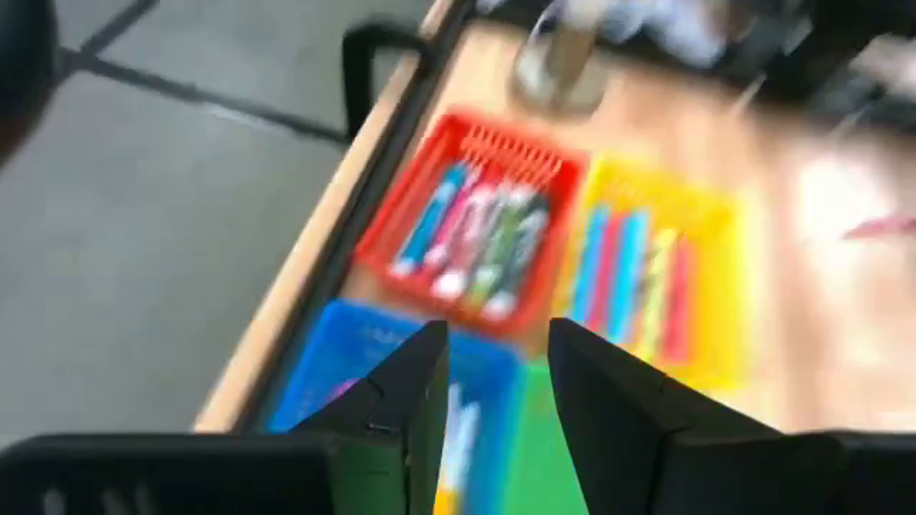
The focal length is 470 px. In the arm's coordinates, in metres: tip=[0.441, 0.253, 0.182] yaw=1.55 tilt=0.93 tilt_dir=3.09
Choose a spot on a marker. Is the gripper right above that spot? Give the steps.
Marker: pixel (411, 252)
Where the gripper would land: (467, 467)
Offset right in the image ≈ -0.039 m
Offset up in the image ≈ 0.139 m
Image right, in the arm's axes = (cos(yaw), sin(yaw)) = (cos(1.55), sin(1.55)) = (0.021, 1.000)
Image up, in the arm's axes = (-sin(yaw), cos(yaw)) = (-1.000, 0.021)
Move = offset right × image right + offset up × image up = -0.039 × (0.021, 1.000) + 0.139 × (-1.000, 0.021) = (-0.140, -0.036) m
Target = tip + move = (0.441, 0.253) + (-0.140, -0.036) = (0.301, 0.217) m
Length of the move = √((-0.140)² + (-0.036)²) = 0.145 m
Lined up (within 0.02 m)? 0.145 ≥ 0.02, so no
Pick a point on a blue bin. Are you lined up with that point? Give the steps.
Blue bin: pixel (358, 334)
Where the gripper would land: (467, 467)
Offset right in the image ≈ -0.065 m
Offset up in the image ≈ 0.070 m
Image right, in the arm's axes = (cos(yaw), sin(yaw)) = (cos(1.55), sin(1.55)) = (0.021, 1.000)
Image up, in the arm's axes = (-sin(yaw), cos(yaw)) = (-1.000, 0.021)
Move = offset right × image right + offset up × image up = -0.065 × (0.021, 1.000) + 0.070 × (-1.000, 0.021) = (-0.071, -0.064) m
Target = tip + move = (0.441, 0.253) + (-0.071, -0.064) = (0.370, 0.189) m
Length of the move = √((-0.071)² + (-0.064)²) = 0.096 m
Lined up (within 0.02 m)? 0.096 ≥ 0.02, so no
